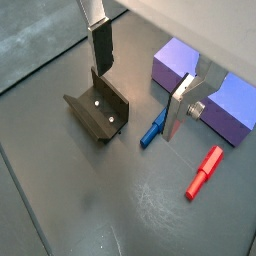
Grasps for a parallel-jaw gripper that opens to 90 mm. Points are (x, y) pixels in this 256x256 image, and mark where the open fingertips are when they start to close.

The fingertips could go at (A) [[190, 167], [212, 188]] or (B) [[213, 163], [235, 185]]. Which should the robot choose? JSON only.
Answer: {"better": "A", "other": "finger_hits_object"}

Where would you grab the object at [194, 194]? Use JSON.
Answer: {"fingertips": [[193, 162], [213, 185]]}

